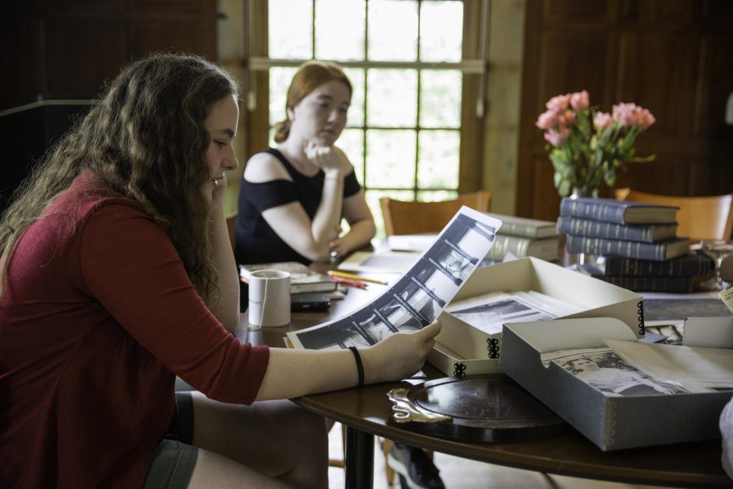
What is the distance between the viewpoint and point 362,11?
13.5 feet

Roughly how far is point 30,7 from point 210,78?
127 inches

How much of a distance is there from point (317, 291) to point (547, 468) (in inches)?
31.2

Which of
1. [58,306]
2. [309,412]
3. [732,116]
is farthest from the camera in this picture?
[732,116]

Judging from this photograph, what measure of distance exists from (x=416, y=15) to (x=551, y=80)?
84 centimetres

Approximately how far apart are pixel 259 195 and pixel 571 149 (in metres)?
1.02

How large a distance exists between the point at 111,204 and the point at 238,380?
0.99 feet

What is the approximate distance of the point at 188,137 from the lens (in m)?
1.12

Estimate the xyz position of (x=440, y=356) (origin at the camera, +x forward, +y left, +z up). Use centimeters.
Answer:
(111, -11, -17)

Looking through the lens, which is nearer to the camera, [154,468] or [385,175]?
[154,468]

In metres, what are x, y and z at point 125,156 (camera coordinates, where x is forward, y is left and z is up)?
(1.11, 0.37, 0.13)

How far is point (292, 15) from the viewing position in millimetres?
4117

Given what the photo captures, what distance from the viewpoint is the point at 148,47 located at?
154 inches

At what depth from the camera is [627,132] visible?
2.53 metres

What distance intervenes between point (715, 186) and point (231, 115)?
365 centimetres

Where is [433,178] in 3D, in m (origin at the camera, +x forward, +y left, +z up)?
(4.30, -0.39, 0.39)

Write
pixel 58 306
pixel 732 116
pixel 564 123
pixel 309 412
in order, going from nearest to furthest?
pixel 58 306 → pixel 309 412 → pixel 564 123 → pixel 732 116

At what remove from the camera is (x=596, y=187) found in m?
2.33

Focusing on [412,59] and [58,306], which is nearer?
[58,306]

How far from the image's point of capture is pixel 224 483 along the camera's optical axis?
1083mm

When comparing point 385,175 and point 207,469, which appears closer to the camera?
point 207,469

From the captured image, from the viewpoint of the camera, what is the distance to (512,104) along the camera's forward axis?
409 cm

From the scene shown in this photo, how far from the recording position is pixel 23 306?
3.38ft
